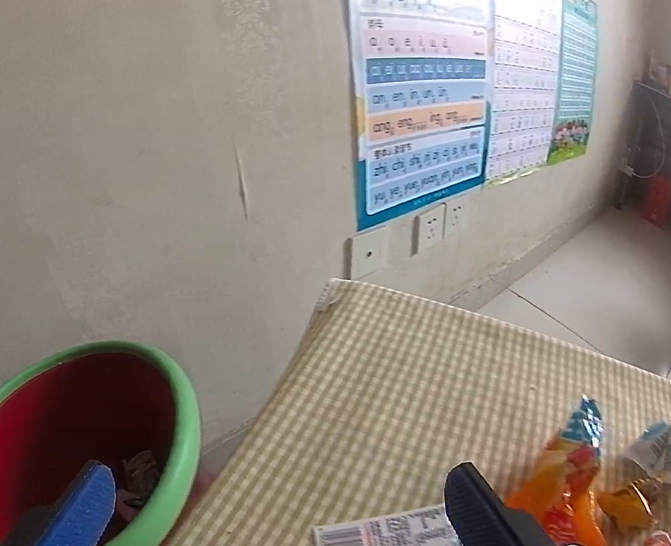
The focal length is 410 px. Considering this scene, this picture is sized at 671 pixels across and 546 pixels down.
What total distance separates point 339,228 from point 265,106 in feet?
0.802

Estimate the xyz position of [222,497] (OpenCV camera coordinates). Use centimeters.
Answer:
(-8.0, 16.1, 25.8)

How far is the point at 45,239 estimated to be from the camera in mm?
368

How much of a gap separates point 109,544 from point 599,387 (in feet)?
1.469

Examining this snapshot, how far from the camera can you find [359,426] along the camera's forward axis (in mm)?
311

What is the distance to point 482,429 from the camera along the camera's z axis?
31.0cm

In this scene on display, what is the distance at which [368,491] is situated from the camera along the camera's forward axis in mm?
265

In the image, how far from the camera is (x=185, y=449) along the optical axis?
259 mm

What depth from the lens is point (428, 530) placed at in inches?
7.66

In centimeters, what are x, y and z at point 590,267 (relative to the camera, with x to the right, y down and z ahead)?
(98.7, -6.9, 137.6)

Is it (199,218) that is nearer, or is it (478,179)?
(199,218)

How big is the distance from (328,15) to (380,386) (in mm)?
471

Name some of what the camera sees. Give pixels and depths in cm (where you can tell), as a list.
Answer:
- orange wrapper (567, 485): 22.1 cm
- gold wrapper (655, 486)

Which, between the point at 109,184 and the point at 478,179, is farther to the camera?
the point at 478,179

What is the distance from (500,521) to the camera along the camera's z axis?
75mm

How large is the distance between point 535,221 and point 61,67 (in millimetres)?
1285

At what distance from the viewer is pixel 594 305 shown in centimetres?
119.4

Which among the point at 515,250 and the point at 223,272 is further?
the point at 515,250
